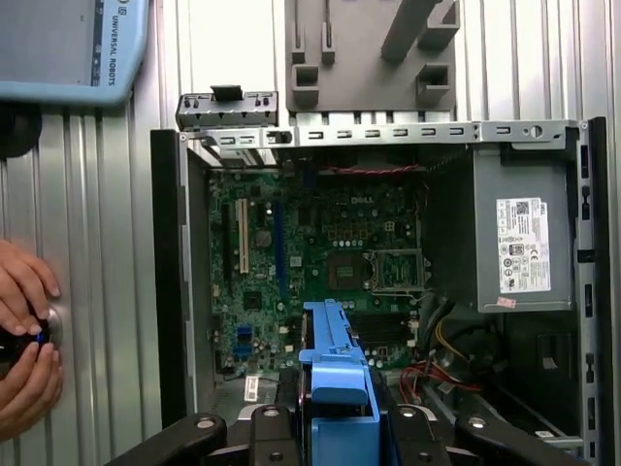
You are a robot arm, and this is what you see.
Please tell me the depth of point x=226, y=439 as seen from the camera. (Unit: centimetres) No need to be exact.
10 centimetres
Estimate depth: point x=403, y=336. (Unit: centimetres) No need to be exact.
45 centimetres
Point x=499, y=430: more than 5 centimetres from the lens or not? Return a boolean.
True
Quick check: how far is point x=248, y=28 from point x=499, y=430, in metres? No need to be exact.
0.50 metres
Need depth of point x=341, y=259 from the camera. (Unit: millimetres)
455 millimetres
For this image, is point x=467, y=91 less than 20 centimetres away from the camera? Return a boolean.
False
